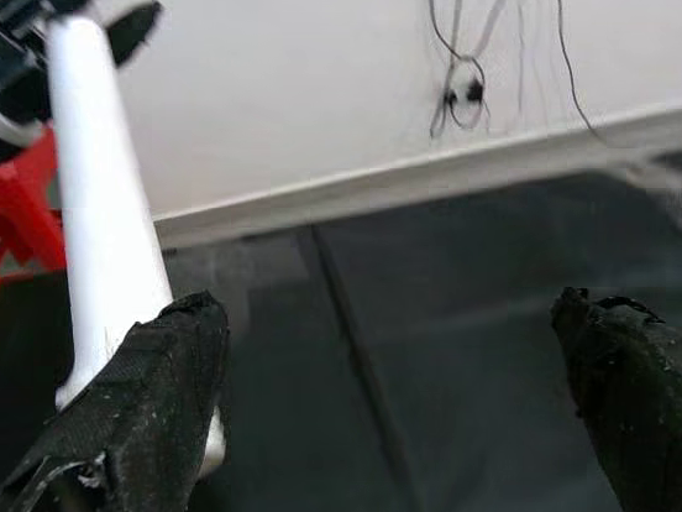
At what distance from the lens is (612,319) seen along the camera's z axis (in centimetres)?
8.4

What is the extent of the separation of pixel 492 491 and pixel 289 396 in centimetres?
13.4

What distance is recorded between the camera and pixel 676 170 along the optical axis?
488mm

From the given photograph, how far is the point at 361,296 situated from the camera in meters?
0.388

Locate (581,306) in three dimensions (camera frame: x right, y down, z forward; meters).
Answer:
(0.045, 0.009, 0.093)

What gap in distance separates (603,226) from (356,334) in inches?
9.52

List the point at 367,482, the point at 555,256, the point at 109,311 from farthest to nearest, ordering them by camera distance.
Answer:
1. the point at 555,256
2. the point at 367,482
3. the point at 109,311

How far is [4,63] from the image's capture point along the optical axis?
0.929 ft

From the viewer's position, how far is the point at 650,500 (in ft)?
0.230

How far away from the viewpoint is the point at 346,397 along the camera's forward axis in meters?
0.322

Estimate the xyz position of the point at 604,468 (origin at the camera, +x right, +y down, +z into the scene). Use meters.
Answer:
(0.044, 0.036, 0.083)

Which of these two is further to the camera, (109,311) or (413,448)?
(413,448)

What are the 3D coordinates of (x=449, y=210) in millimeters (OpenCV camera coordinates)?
(99, -42, 460)

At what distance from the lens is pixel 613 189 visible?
0.469m

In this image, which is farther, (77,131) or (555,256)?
(555,256)

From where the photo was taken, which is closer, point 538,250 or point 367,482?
point 367,482

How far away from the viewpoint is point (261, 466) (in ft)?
0.955

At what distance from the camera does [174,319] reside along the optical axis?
88 mm

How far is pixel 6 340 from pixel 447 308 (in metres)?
0.334

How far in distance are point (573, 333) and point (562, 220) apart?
14.97 inches

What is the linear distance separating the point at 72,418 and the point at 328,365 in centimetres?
28.5

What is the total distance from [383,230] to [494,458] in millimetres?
218

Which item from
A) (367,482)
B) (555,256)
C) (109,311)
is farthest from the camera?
(555,256)
